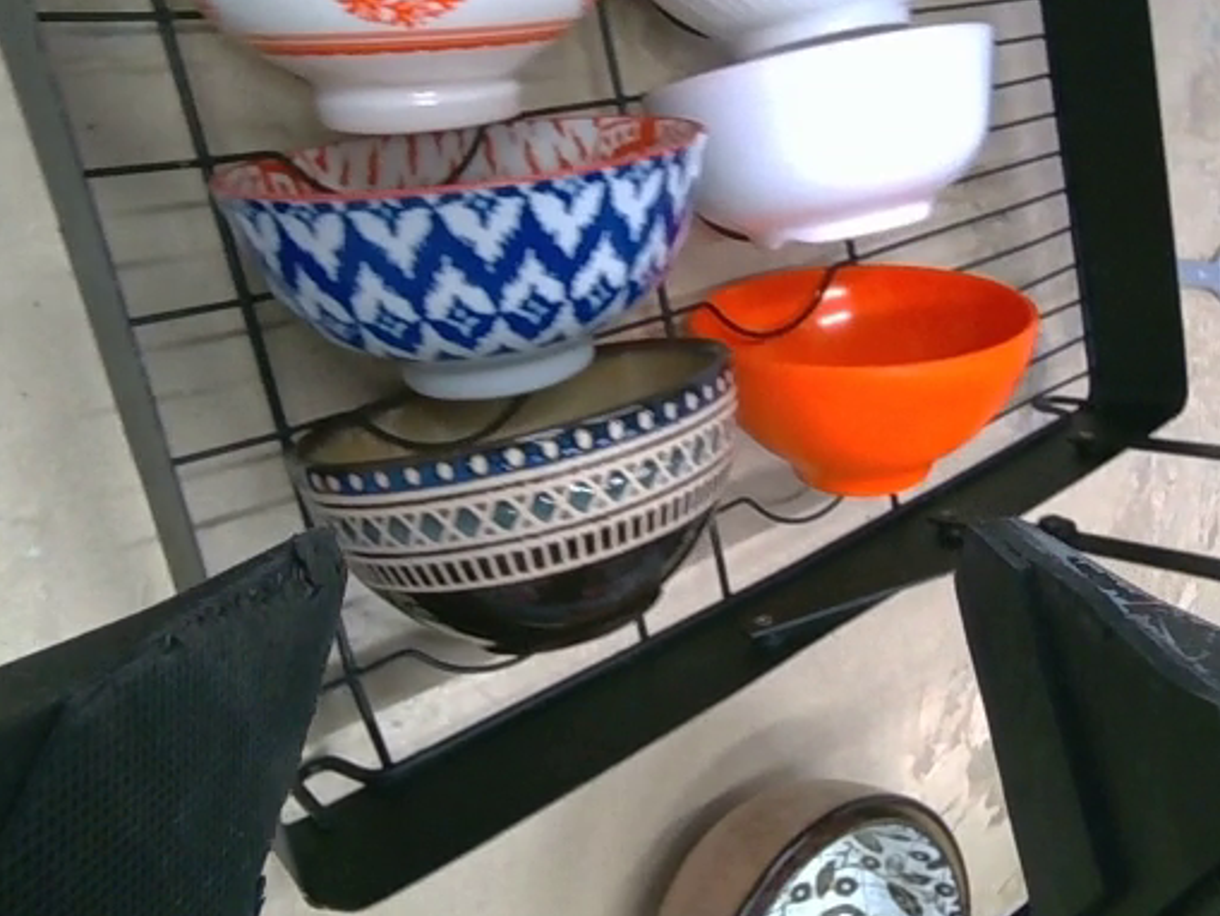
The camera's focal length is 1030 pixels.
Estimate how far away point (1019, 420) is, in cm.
49.1
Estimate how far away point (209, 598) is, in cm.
11.1
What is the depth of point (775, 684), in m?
0.410
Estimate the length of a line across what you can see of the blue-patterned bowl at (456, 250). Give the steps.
True span ≈ 9.0 cm
Edge pixels: (269, 286), (681, 239)
Span in pixels = √((681 − 269)² + (286 − 239)²) = 415 px
